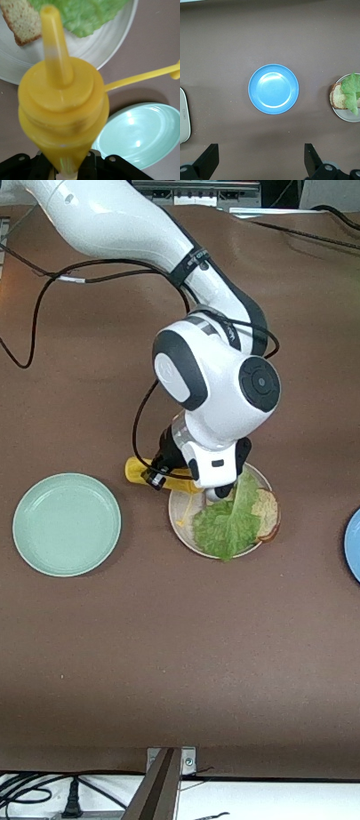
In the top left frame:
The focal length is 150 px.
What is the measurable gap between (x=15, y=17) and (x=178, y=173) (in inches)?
22.97

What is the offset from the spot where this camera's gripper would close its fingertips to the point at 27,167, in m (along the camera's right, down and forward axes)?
(-0.026, -0.002, -0.058)

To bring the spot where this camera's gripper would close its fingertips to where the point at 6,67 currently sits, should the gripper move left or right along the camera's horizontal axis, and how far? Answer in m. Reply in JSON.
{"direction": "left", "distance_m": 0.080}

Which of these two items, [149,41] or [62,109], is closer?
[62,109]

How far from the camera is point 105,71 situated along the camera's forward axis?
0.729 feet

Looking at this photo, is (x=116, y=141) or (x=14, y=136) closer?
(x=14, y=136)

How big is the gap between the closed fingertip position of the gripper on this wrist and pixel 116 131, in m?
0.147

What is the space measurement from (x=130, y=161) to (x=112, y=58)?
0.861 ft

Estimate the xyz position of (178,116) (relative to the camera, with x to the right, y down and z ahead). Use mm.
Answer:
(167, 50, 283)

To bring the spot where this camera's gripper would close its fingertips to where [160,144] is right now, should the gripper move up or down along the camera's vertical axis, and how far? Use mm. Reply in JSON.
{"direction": "down", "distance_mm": 66}

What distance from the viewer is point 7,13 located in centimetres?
13.5

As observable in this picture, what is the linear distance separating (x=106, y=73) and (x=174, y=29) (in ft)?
0.383

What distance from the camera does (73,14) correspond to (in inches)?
5.33

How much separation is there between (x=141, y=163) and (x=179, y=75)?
27.3 cm

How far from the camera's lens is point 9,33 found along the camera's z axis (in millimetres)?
162

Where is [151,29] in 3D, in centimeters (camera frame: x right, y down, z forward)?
(8.6, -8.5, 20.8)

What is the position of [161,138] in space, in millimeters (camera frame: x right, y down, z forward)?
(162, 109, 334)

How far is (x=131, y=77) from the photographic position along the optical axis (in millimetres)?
231

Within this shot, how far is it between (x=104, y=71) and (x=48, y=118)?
169mm

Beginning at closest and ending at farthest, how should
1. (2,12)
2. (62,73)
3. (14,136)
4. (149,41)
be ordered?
(62,73) → (2,12) → (149,41) → (14,136)

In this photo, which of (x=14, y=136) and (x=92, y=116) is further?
(x=14, y=136)

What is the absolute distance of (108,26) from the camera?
181 mm

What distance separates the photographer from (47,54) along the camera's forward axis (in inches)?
2.29

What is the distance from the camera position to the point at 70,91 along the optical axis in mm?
66

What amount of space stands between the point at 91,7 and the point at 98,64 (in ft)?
0.215

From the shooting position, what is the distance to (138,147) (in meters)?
0.336

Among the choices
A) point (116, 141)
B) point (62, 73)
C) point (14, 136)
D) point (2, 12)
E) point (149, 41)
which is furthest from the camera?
point (116, 141)
